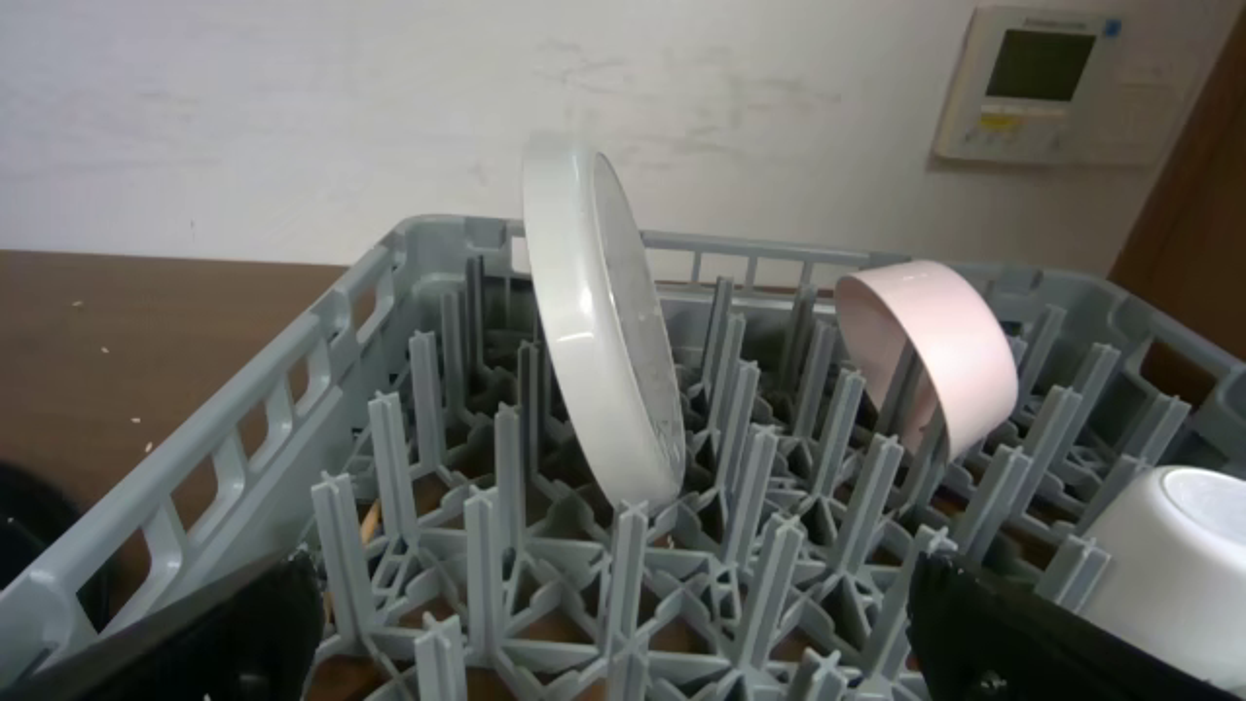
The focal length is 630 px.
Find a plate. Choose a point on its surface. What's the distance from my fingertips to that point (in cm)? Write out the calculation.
Where the fingertips would meet: at (615, 581), depth ≈ 9.5 cm
Plate: at (606, 333), depth ≈ 22.1 cm
Forward = object depth - fingertip depth = 22.1 - 9.5 = 12.6 cm
Right of the fingertips ≈ -0.4 cm
Down from the fingertips ≈ -4.0 cm
Total distance = √(forward² + right² + down²) = √(12.6² + (-0.4)² + (-4.0)²) = 13.2 cm
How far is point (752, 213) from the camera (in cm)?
60.3
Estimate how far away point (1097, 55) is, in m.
0.54
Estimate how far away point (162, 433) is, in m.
0.38
